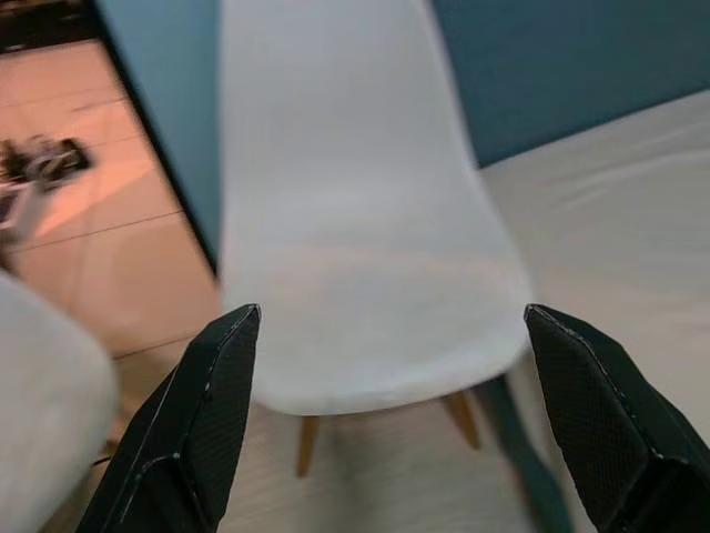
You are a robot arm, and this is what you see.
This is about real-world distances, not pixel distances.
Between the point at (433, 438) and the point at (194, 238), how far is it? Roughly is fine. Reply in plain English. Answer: The Euclidean distance from the point at (194, 238) to the point at (433, 438) measures 63 centimetres.
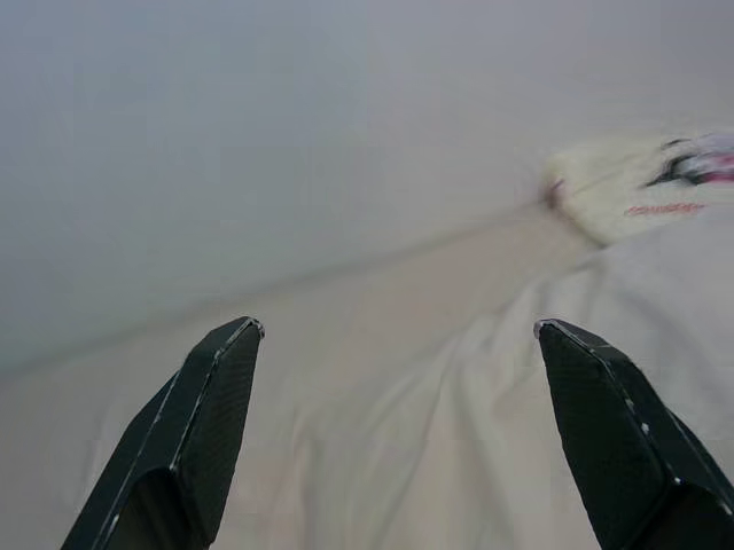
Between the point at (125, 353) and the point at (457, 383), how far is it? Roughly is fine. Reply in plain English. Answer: The Euclidean distance from the point at (457, 383) to the point at (125, 353) measures 69 centimetres.
